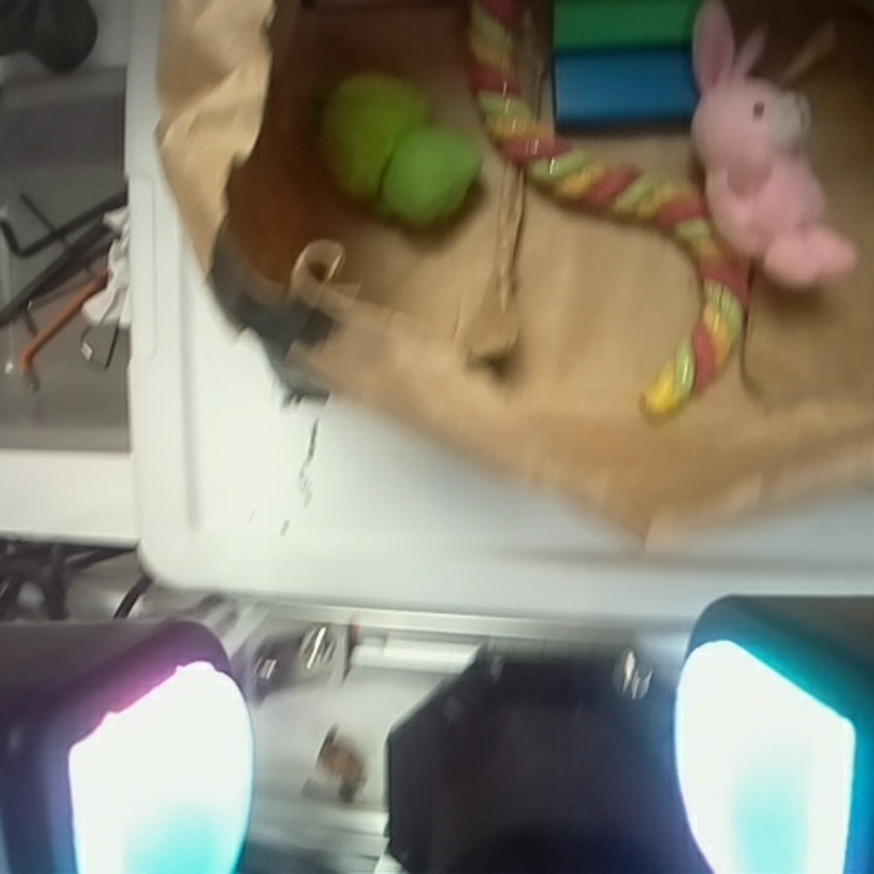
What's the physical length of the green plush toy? approximately 6.6 cm
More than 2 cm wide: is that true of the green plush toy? yes
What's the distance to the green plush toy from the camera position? approximately 22.5 cm
